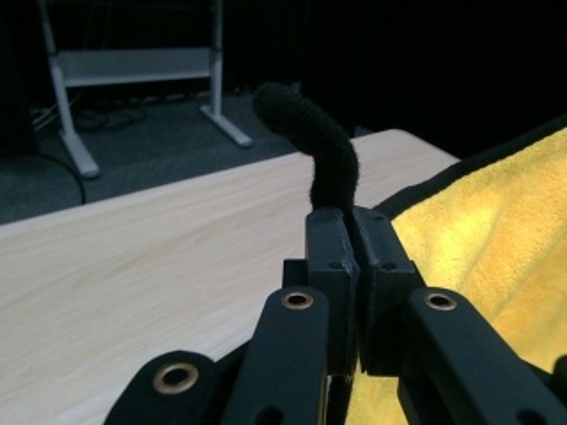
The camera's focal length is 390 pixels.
- What's the depth to point (167, 115) in cm?
- 232.1 centimeters.
- Calculate the distance from point (135, 41) to point (291, 314). Give it in cm.
- They're about 237.5 centimeters apart.
- Pick the nearer of point (98, 337) and point (376, 287).
- That's point (376, 287).
- How far from the camera would you say point (303, 323) is in cm?
- I'd estimate 6.4 centimeters.
- Depth reading at point (291, 314) in cm?
- Maybe 6.6 centimeters.
- Does the gap between the lens and point (135, 41) exceed 100 centimeters? True or false?
- true
